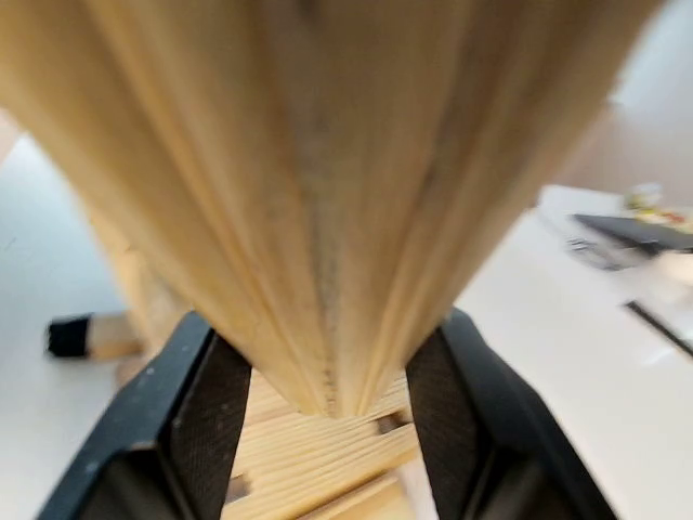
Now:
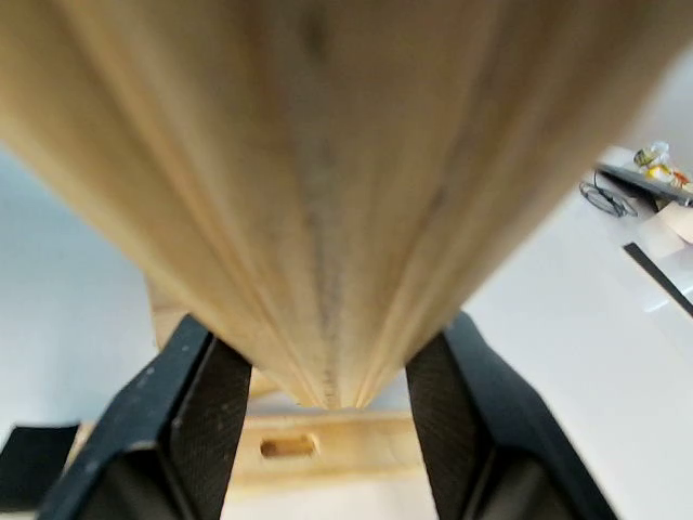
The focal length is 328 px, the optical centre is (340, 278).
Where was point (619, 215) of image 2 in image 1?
[616, 268]
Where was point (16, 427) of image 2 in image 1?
out of view
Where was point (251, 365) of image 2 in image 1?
on the gripper
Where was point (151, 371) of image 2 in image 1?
on the gripper
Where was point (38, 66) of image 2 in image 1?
out of view
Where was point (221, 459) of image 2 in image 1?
on the gripper
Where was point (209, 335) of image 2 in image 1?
on the gripper
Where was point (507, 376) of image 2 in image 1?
on the gripper
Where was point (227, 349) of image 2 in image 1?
on the gripper
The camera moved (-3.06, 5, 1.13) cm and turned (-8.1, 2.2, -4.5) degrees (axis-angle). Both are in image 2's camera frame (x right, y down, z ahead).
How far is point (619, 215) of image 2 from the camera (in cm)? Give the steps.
Same point in image 1: (616, 268)
Lens distortion: small
Without the rotation = (616, 268) rotated by (8.1, -2.2, 4.5) degrees = (599, 243)
Parallax in y = 243 - 215 = 28 px
Pixels from centre = 243 - 278 = -35 px
Depth = (focal length * move down - pixels from centre * move ahead) / parallax = (328 * 5 - (-35) * 1.13) / 28 = (1640 - (-39.55)) / 28 = 1679.55 / 28 = 60.0 cm
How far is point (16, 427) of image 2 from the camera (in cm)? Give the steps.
Same point in image 1: out of view, so can't triangulate
Depth ~ 15.2 cm
